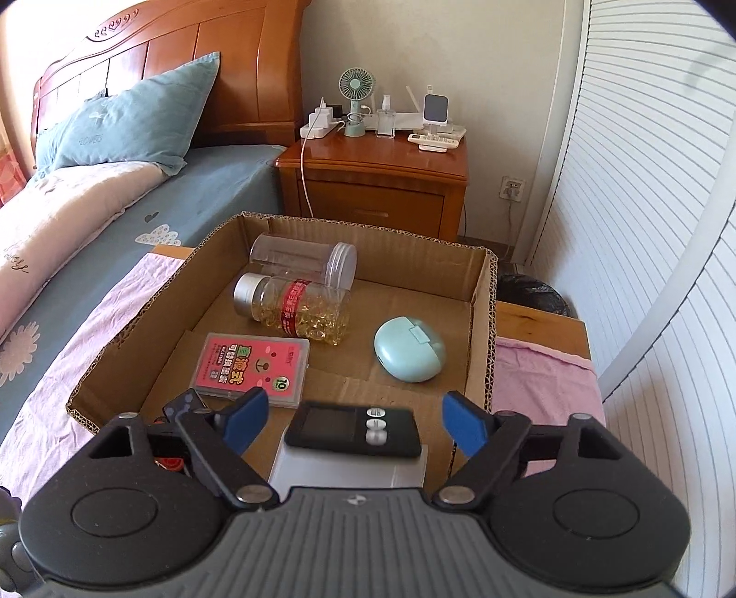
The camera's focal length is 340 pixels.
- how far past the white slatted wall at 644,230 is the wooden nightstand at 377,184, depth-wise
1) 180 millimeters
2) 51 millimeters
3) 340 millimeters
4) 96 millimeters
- 3
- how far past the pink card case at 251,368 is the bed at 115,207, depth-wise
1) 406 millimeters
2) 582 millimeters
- 1
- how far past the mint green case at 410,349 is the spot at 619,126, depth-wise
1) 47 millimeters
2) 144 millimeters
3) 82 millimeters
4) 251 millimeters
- 4
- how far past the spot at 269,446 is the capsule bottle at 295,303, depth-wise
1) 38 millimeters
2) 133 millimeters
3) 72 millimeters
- 1
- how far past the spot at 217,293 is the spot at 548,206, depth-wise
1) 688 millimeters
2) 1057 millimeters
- 1
